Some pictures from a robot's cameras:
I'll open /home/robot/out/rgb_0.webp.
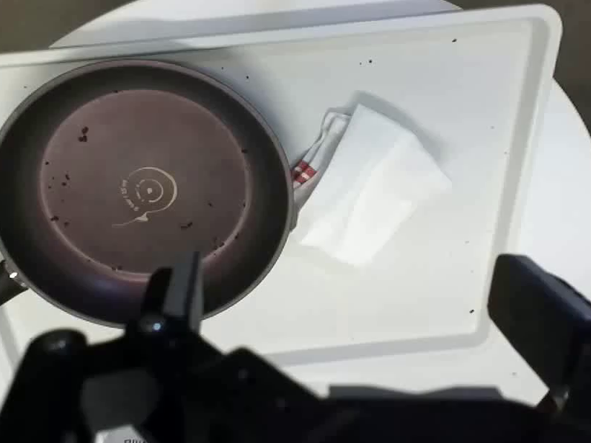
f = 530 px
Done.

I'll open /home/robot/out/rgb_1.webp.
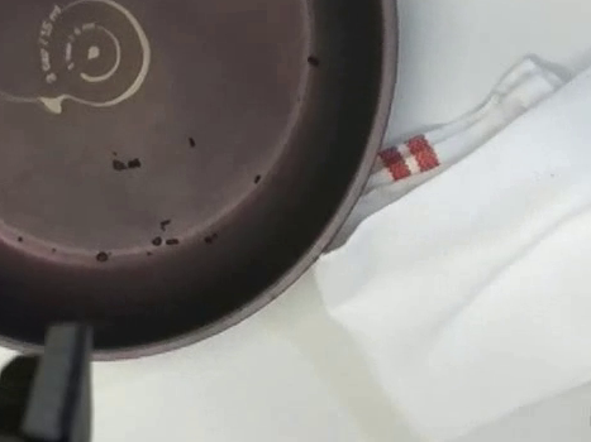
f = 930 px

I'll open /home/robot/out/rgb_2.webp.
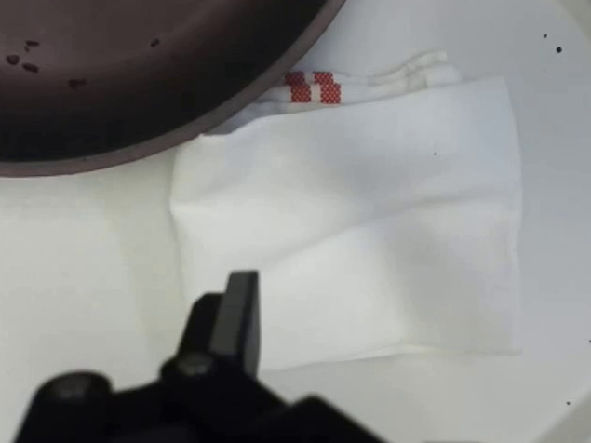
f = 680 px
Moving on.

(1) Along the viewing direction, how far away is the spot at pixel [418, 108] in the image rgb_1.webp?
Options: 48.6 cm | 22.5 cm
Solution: 48.6 cm
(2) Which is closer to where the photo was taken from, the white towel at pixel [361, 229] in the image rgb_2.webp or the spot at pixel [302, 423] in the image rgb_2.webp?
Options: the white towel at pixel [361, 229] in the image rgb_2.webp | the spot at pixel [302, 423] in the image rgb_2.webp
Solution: the spot at pixel [302, 423] in the image rgb_2.webp
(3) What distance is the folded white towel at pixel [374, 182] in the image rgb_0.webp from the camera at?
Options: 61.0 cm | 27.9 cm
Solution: 61.0 cm
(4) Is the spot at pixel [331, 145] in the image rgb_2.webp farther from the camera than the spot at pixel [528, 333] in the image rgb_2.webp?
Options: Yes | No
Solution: No
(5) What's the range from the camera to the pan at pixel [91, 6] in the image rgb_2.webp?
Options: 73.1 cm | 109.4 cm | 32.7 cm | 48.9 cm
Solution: 32.7 cm
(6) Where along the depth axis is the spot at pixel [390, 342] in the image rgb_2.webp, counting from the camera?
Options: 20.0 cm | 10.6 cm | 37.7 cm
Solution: 37.7 cm
